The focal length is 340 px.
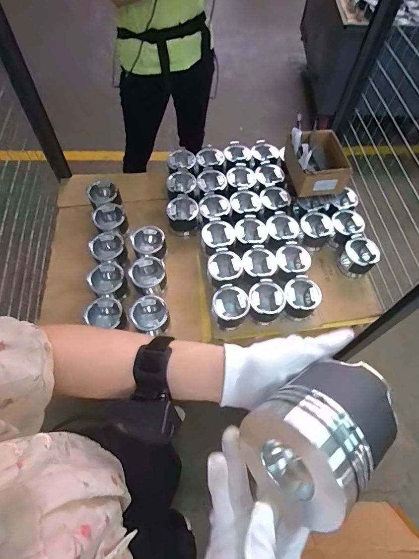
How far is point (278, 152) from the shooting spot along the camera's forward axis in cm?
119.3

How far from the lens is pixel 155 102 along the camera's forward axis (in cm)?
128.1

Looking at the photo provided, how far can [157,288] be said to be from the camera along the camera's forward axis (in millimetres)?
976

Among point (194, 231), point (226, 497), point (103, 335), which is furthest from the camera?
point (194, 231)

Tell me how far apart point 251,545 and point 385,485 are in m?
1.422

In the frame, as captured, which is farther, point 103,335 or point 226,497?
point 103,335

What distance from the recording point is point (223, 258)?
3.250 ft

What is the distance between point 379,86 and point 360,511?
1390mm

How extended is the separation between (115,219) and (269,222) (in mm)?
487

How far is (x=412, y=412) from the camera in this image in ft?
4.778

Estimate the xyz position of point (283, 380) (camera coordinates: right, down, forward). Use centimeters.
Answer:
(7.0, 9.5, 31.8)

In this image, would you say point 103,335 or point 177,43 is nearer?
point 103,335

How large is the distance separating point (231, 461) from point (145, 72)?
3.961 feet

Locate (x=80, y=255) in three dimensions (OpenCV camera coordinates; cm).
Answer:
(-43.0, -8.0, 112.1)

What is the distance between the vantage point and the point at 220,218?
1.037 meters

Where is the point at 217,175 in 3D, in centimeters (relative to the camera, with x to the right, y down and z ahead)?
(2.6, -35.3, 114.5)

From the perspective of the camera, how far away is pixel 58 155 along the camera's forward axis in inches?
46.76

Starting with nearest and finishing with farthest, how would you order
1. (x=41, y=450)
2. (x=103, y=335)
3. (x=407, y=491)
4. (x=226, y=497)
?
1. (x=41, y=450)
2. (x=226, y=497)
3. (x=103, y=335)
4. (x=407, y=491)

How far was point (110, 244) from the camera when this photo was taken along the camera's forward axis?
102.8cm

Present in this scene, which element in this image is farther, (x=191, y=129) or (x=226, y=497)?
(x=191, y=129)

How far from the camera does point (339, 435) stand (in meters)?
0.273

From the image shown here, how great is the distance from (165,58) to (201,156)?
1.060ft

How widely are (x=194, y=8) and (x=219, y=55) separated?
1.640m
